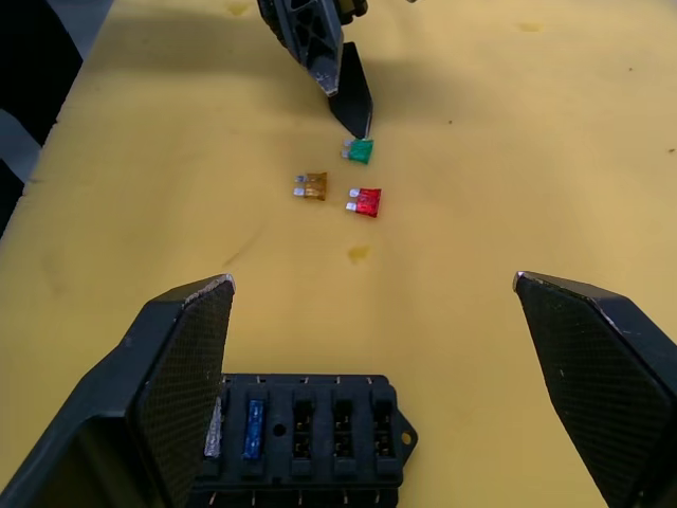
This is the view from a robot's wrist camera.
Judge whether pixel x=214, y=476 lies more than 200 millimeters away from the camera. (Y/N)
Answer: N
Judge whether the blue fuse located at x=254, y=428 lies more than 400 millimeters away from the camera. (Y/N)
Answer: N
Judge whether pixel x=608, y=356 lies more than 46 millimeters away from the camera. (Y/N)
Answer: Y
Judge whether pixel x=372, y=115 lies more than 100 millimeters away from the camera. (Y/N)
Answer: Y
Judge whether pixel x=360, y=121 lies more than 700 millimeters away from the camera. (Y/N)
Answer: N
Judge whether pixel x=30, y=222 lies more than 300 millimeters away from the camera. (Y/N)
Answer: N
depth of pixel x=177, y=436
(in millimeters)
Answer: 68
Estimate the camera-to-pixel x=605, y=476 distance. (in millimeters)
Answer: 70
